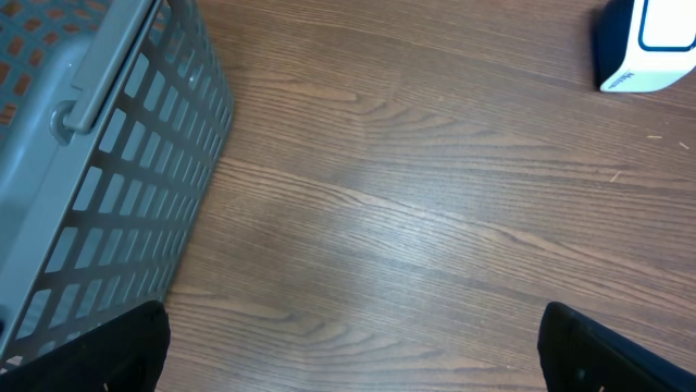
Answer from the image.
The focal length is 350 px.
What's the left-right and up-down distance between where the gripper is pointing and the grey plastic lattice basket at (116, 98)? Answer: 126 millimeters to the left; 37 millimeters up
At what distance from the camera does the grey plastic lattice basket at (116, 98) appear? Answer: 190 millimeters
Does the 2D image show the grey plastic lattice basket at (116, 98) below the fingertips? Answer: no
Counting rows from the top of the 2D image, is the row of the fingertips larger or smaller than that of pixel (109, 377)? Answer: smaller
